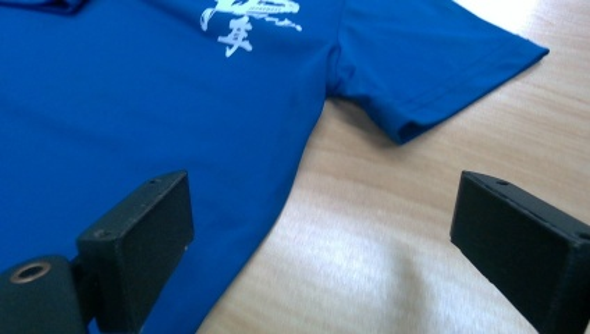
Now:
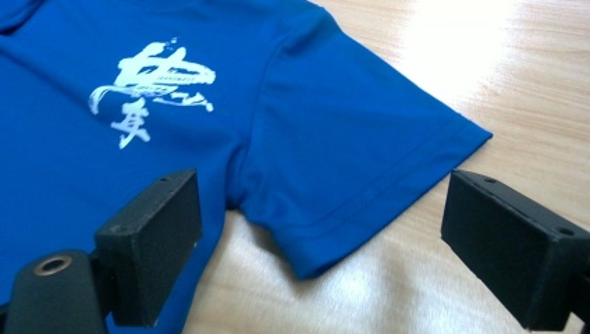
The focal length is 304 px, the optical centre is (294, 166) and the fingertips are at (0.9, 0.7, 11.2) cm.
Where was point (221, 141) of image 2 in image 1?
[313, 50]
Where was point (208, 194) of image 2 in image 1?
[308, 84]
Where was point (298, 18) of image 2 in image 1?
out of view
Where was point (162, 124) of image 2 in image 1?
[263, 36]
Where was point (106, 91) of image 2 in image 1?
[214, 11]
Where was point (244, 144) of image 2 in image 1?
[336, 46]
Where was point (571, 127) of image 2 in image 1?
out of view
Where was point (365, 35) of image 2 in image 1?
out of view
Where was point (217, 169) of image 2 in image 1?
[314, 67]
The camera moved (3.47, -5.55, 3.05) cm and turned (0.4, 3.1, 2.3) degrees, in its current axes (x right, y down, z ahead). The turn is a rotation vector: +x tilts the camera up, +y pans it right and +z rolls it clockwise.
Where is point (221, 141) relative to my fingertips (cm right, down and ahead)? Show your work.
Same point in image 1: (313, 50)
Lens distortion: small
Without the rotation = (313, 50) rotated by (-0.4, -3.1, -2.3) degrees = (292, 52)
Shift in y = 52 - 141 = -89 px
Pixels from centre = 52 - 166 = -114 px
Depth = (focal length × move down - pixels from centre × move ahead) / shift = (304 × (-5.55) - (-114) × 3.05) / (-89) = (-1687.2 - (-347.7)) / (-89) = -1339.5 / (-89) = 15.1 cm
Right of the camera = (x - centre x) × depth / focal length = (221 - 294) × 15.1 / 304 = -3.6 cm
Down from the camera = (y - centre y) × depth / focal length = (141 - 166) × 15.1 / 304 = -1.2 cm
From the fingertips = (right, down, depth) - fingertips = (-3.6, -1.2, 15.1) - (0.9, 0.7, 11.2) = (-4.5, -1.9, 3.9) cm
If I closed now, would that point be between the fingertips? no
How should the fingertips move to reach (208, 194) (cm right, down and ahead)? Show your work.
Same point in image 1: (308, 84)
Lens distortion: small
Without the rotation = (308, 84) rotated by (-0.4, -3.1, -2.3) degrees = (288, 86)
Shift in y = 86 - 194 = -108 px
Pixels from centre = 86 - 166 = -80 px
Depth = (focal length × move down - pixels from centre × move ahead) / shift = (304 × (-5.55) - (-80) × 3.05) / (-108) = (-1687.2 - (-244)) / (-108) = -1443.2 / (-108) = 13.4 cm
Right of the camera = (x - centre x) × depth / focal length = (208 - 294) × 13.4 / 304 = -3.8 cm
Down from the camera = (y - centre y) × depth / focal length = (194 - 166) × 13.4 / 304 = 1.2 cm
From the fingertips = (right, down, depth) - fingertips = (-3.8, 1.2, 13.4) - (0.9, 0.7, 11.2) = (-4.7, 0.5, 2.2) cm
If I closed now, would that point be between the fingertips? no
